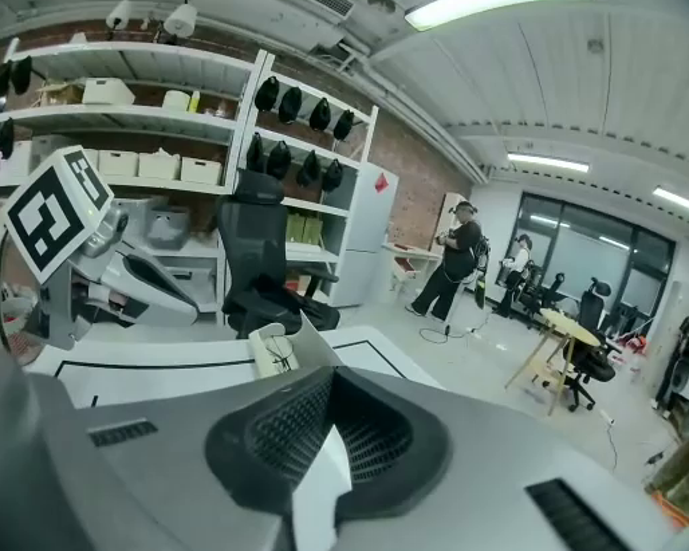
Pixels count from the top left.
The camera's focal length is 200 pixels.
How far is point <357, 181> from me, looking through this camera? 163.5 centimetres.
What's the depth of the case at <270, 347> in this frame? 27.4 centimetres.
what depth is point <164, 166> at 90.4 centimetres.
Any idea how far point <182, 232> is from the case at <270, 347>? 125.2 centimetres.
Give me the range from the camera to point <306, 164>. 130.6 centimetres.
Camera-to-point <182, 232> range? 105.1 centimetres.
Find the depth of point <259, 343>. 27.7 centimetres.
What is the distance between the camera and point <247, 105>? 95.3 centimetres.
